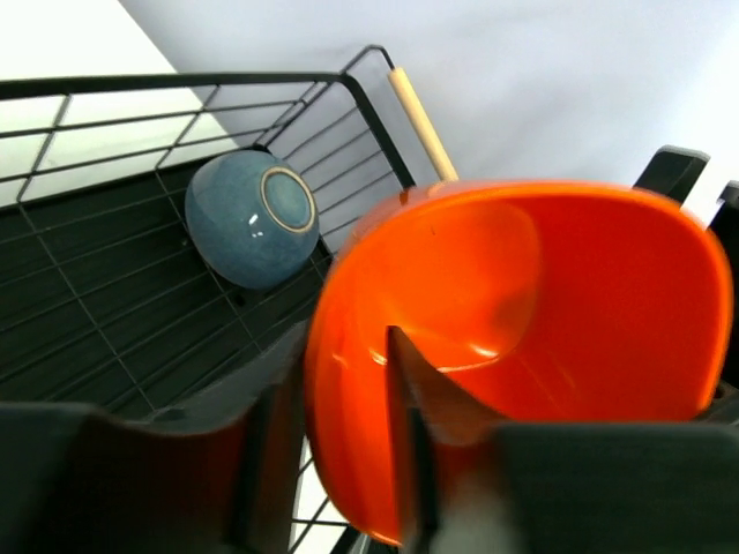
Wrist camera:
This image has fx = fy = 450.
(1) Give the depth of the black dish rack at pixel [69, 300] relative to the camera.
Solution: 34 cm or so.
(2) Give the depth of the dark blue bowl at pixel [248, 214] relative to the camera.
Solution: 40 cm or so.
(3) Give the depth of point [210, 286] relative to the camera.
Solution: 44 cm or so.
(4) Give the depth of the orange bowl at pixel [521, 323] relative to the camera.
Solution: 18 cm or so.
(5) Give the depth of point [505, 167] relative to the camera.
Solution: 54 cm or so.
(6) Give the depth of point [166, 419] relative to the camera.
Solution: 7 cm or so.
